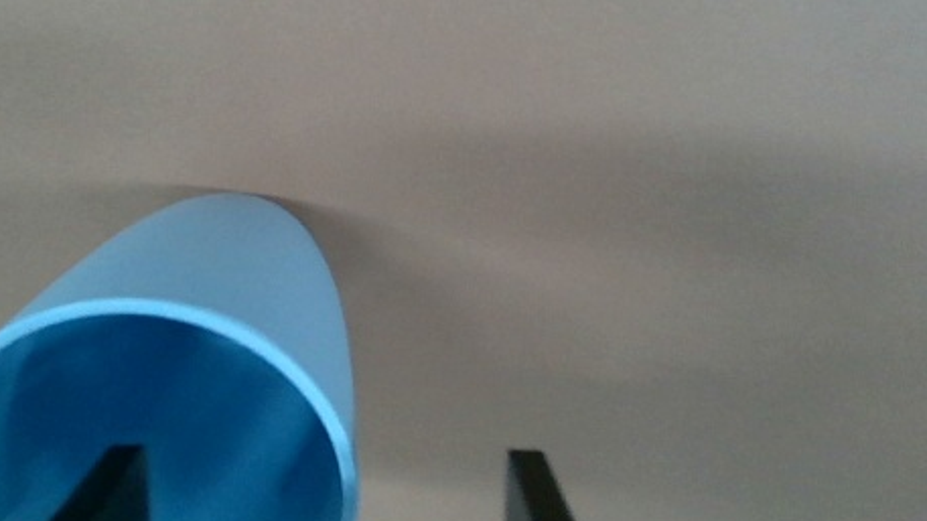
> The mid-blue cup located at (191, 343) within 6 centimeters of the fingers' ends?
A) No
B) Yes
A)
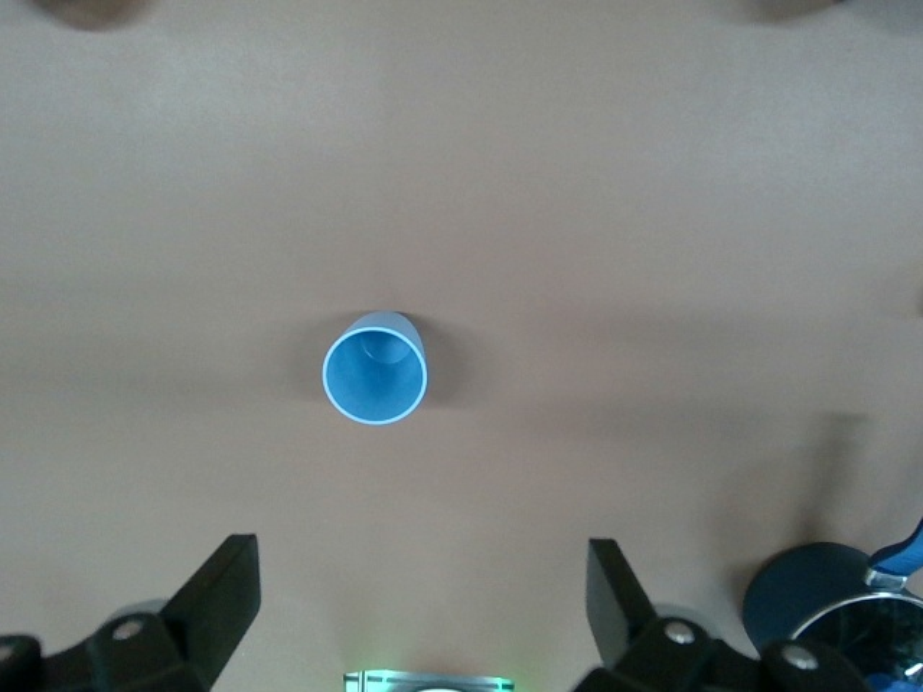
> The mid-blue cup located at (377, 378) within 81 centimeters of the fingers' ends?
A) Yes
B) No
A)
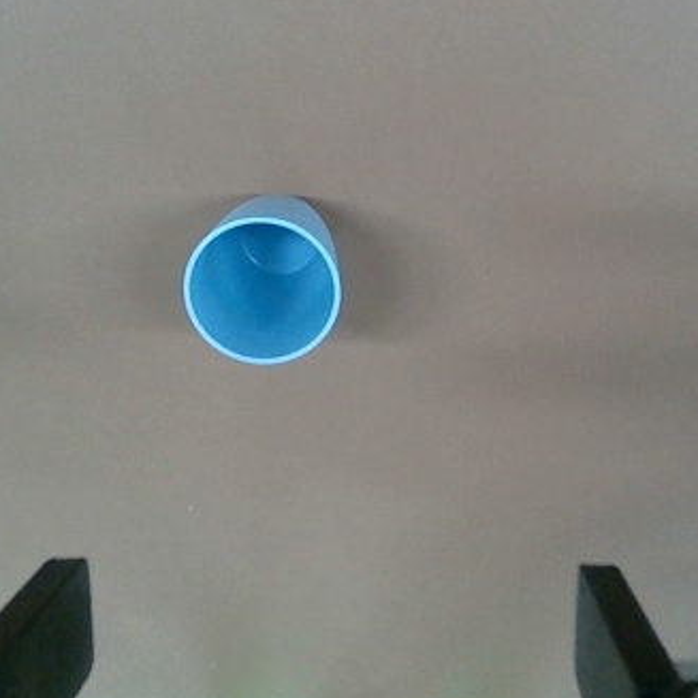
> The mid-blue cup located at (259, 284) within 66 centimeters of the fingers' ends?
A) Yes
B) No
A)
